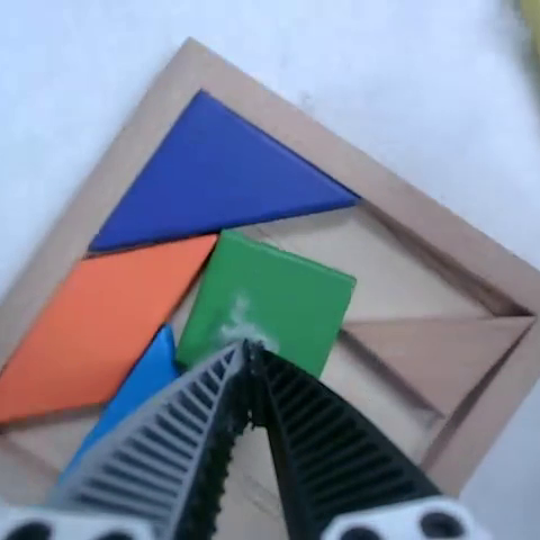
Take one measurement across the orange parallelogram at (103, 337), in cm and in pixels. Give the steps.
Physical size ≈ 2.5 cm
Edges: (50, 299), (135, 361)
Size in the image = √((135 - 50)² + (361 - 299)²) = 105 px
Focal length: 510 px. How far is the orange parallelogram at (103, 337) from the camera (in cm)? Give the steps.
Distance = focal length × physical size / size in the image = 510 × 2.5 / 105 = 12.1 cm
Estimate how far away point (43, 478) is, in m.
0.124
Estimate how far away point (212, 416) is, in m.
0.098
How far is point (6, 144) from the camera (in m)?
0.122
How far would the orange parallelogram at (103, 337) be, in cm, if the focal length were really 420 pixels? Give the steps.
Distance = focal length × physical size / size in the image = 420 × 2.5 / 105 = 10.0 cm
